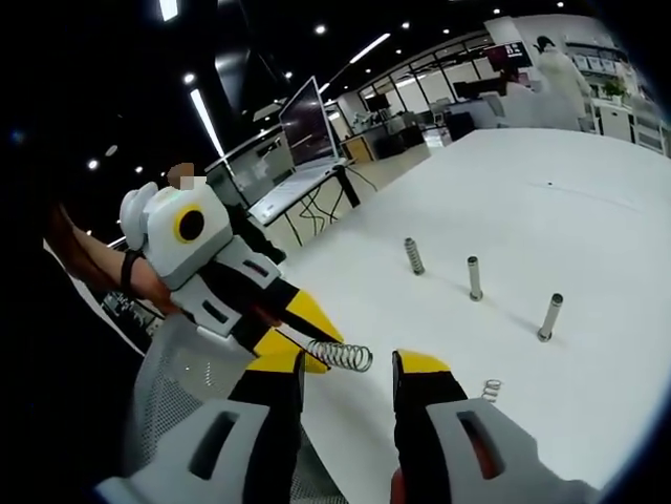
> Check if the surface at (362, 123) is closer to camera than the surface at (225, 303). Format: JSON
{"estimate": false}
> Check if the surface at (352, 216) is closer to camera than the surface at (476, 190). Format: JSON
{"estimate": false}
> Check if the surface at (477, 114) is closer to camera than the surface at (210, 408). Format: JSON
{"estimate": false}
> Give the 3D distance separating the surface at (476, 190) and the surface at (371, 139). I need it in centimetres. Format: JSON
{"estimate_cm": 486.4}
> Estimate how far from the lens the surface at (371, 139) is. I need it in centimetres. Format: JSON
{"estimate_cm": 454.9}
> Measure how far the surface at (352, 216) and the surface at (477, 114) are from each other. I need it in centimetres. Format: JSON
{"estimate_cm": 437.7}
